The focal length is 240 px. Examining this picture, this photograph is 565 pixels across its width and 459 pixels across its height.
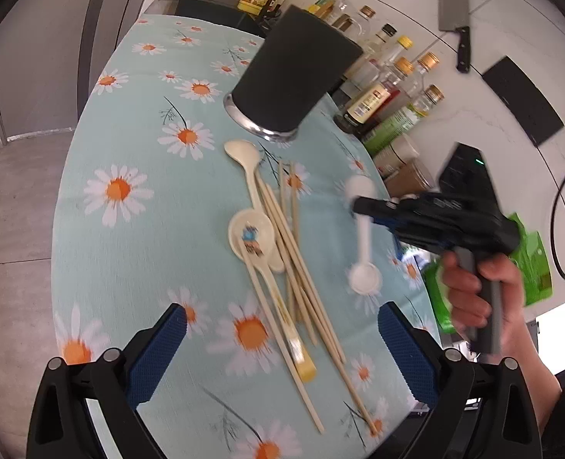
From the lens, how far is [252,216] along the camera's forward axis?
202mm

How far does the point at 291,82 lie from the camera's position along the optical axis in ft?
0.756

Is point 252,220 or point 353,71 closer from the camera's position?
point 252,220

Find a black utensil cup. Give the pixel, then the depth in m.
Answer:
(294, 73), 0.220 m

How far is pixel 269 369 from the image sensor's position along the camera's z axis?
16.3 centimetres

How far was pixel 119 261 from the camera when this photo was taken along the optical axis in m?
0.141

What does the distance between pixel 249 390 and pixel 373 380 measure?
14.6 centimetres

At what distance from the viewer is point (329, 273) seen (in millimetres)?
243

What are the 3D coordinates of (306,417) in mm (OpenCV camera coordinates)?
(20, 160, 155)

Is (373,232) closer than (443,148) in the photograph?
Yes

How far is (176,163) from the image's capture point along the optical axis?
0.204m

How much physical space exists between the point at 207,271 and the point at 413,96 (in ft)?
1.493

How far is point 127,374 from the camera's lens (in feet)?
0.180

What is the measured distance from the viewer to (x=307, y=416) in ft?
0.511

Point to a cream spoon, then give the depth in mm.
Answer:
(244, 159), 239 mm

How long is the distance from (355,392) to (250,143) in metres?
0.287

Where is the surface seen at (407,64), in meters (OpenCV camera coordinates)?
(0.218, -0.296, 0.301)

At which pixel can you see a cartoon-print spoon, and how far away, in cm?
(251, 235), 20.7 cm

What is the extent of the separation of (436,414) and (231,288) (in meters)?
0.164

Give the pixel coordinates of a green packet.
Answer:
[533,266]

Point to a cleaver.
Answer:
(455, 23)

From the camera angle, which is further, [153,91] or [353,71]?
[353,71]
